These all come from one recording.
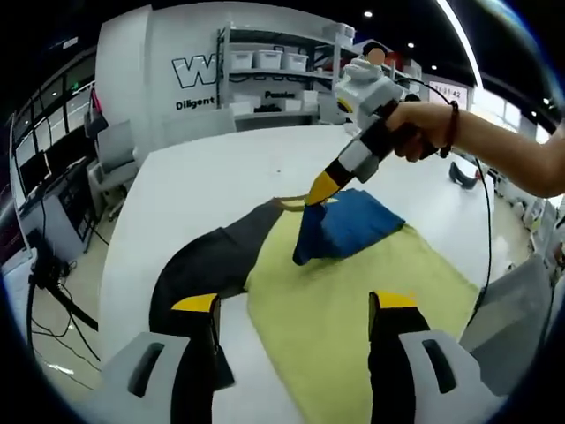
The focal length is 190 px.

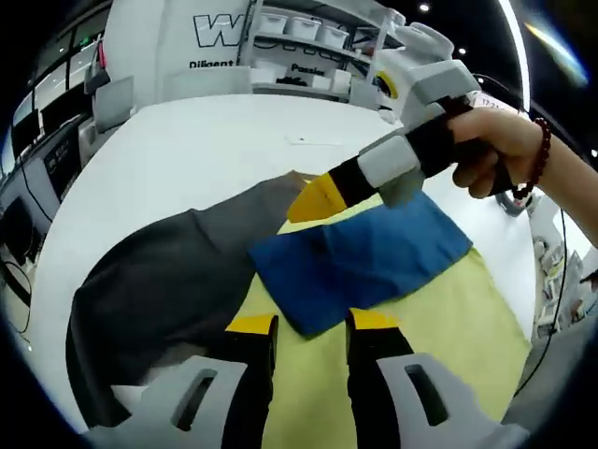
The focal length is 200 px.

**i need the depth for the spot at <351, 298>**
5.9 in.

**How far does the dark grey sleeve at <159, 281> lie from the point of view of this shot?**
4.7 in.

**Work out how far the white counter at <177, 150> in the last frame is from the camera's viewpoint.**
10.8 in.

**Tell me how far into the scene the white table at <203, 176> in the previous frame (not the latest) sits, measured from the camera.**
20.4 in.

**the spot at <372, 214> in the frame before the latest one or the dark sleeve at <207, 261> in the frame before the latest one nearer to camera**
The dark sleeve at <207, 261> in the frame before the latest one.

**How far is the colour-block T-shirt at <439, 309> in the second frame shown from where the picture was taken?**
6.0 in.

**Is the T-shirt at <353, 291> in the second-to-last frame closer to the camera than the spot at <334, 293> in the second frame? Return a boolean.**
False

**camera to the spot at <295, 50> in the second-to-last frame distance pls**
86.5 in.

